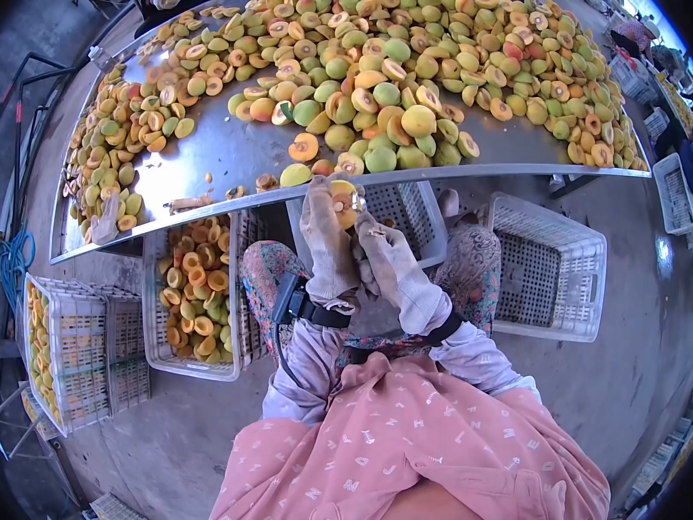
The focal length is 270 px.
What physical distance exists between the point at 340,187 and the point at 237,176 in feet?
1.071

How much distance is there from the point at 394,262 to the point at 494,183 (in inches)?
32.97

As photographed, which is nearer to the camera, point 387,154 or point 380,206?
point 387,154

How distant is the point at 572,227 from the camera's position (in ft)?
2.018

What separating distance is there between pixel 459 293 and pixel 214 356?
66.8 cm

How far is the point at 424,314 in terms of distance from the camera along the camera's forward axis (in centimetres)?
29.2

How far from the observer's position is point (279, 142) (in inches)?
21.05

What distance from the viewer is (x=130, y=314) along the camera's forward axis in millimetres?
750

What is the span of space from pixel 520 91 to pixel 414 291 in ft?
2.062

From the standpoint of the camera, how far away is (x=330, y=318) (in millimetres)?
331

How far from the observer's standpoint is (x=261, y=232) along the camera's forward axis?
2.836ft

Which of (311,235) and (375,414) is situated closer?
(375,414)

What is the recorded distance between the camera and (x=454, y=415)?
23.0 centimetres

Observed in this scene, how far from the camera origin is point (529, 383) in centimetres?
26.1

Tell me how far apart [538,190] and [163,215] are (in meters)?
1.312

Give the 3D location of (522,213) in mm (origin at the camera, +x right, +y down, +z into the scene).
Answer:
(523, -134, 654)

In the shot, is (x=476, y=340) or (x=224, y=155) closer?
(x=476, y=340)

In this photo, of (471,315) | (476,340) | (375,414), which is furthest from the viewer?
(471,315)

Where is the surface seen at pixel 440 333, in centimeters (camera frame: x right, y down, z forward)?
(11.4, 9.0, 30.2)

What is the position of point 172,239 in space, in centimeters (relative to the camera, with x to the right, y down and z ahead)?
(-59.6, -6.9, 77.4)

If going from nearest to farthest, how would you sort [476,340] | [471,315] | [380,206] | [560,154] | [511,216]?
[476,340]
[471,315]
[560,154]
[511,216]
[380,206]

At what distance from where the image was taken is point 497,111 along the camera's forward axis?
0.473 m

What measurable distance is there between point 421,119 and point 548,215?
0.505m
